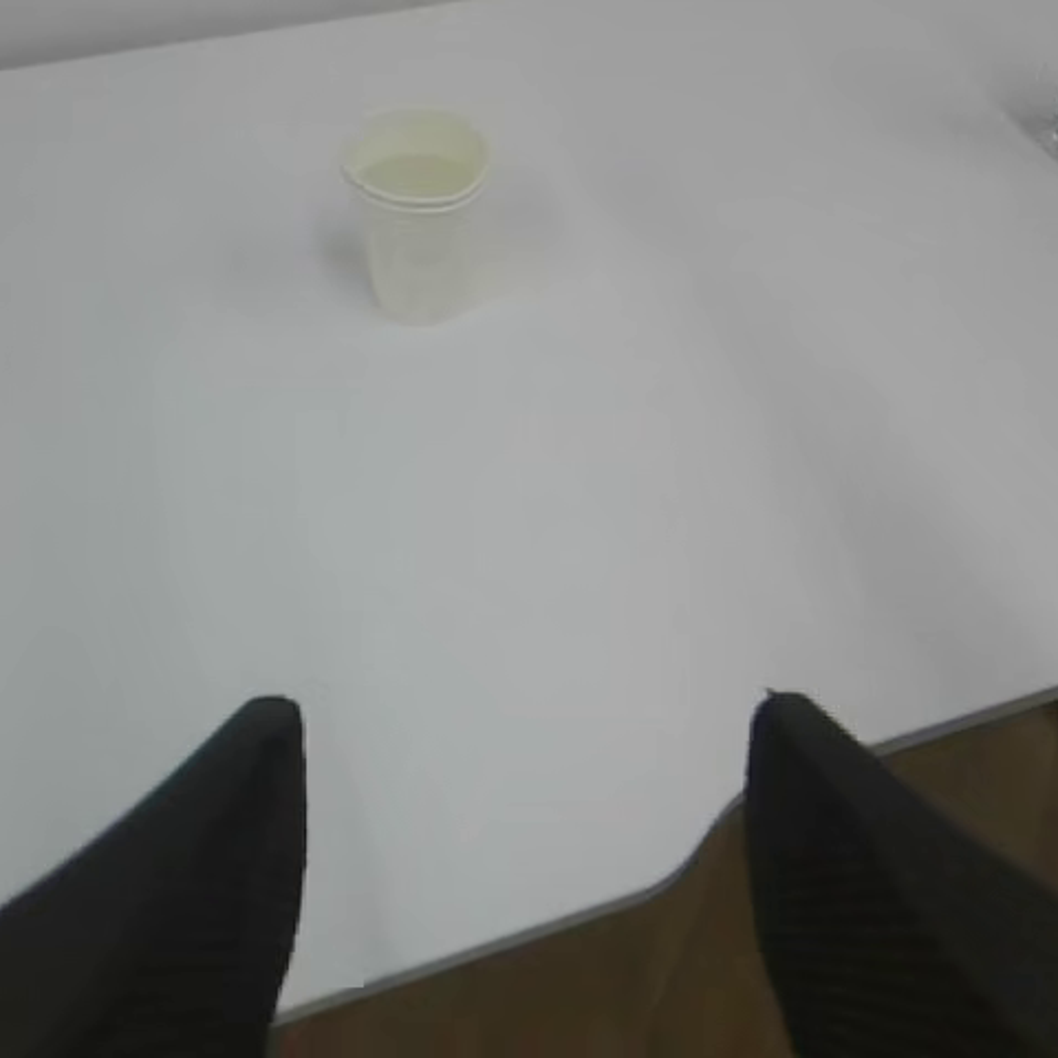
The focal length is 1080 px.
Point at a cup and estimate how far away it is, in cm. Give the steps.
Pixel: (413, 166)
Edge pixels: (415, 111), (415, 322)
Apparent size = 322 - 111 = 211 px
True size ≈ 10.2 cm
Distance = focal length × true size / apparent size = 1080 × 10.2 / 211 = 52.2 cm
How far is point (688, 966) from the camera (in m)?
1.072
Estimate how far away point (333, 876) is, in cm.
39.0
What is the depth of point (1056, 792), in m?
1.199
